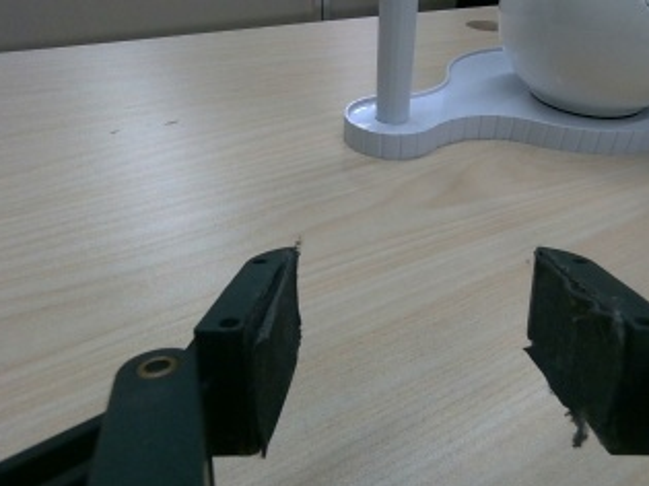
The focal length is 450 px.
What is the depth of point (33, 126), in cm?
26.9
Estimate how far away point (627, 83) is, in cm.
24.2
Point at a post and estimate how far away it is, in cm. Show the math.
Pixel: (392, 62)
Edge pixels: (379, 60), (414, 62)
Span in pixels = √((414 - 379)² + (62 - 60)²) = 35 px
Physical span ≈ 1.9 cm
Distance from the camera = focal length × physical span / span in pixels = 450 × 1.9 / 35 = 24.4 cm
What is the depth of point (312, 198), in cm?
22.0
